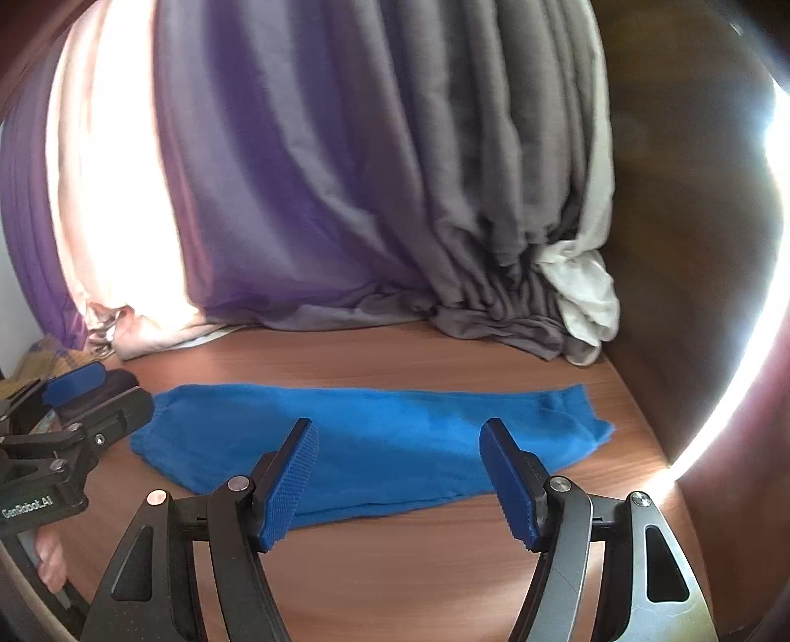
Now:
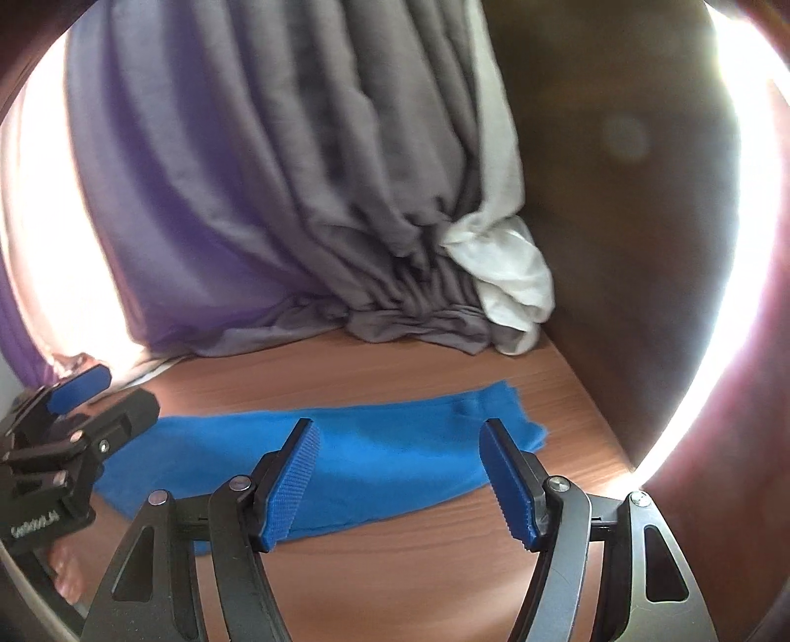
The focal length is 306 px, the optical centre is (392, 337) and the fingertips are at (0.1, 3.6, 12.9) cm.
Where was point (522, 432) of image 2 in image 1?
[594, 427]
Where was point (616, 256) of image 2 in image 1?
[677, 298]
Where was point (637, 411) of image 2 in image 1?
[677, 418]
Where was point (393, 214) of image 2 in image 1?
[518, 230]
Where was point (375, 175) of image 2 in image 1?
[513, 194]
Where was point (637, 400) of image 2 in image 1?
[678, 409]
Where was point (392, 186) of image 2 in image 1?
[523, 207]
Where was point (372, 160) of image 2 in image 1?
[513, 182]
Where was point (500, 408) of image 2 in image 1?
[578, 406]
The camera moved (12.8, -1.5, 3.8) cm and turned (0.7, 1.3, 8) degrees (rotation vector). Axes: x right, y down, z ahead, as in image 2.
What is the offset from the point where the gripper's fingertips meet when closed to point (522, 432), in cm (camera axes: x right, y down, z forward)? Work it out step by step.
Same point in image 1: (594, 427)
Lens distortion: too large to triangulate
Depth ≈ 26.4 cm
Right of the camera ≈ 12.5 cm
Down from the camera ≈ 9.1 cm
From the fingertips = (right, down, depth) − fingertips = (12.5, 9.1, 26.4) − (0.1, 3.6, 12.9) = (12.4, 5.5, 13.5) cm
Between the fingers? no
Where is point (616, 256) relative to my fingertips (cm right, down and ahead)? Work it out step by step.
Same point in image 1: (677, 298)
Lens distortion: too large to triangulate
Depth ≈ 21.2 cm
Right of the camera ≈ 20.0 cm
Down from the camera ≈ -7.2 cm
From the fingertips = (right, down, depth) − fingertips = (20.0, -7.2, 21.2) − (0.1, 3.6, 12.9) = (19.9, -10.8, 8.3) cm
Between the fingers? no
